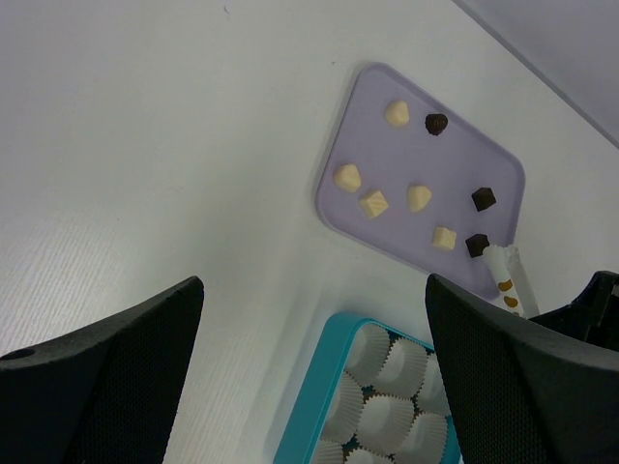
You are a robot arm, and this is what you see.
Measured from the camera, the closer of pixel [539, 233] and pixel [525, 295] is pixel [525, 295].
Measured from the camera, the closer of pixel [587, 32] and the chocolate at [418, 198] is the chocolate at [418, 198].
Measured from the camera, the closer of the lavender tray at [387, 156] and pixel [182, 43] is pixel [182, 43].
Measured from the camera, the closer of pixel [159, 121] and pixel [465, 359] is pixel [465, 359].
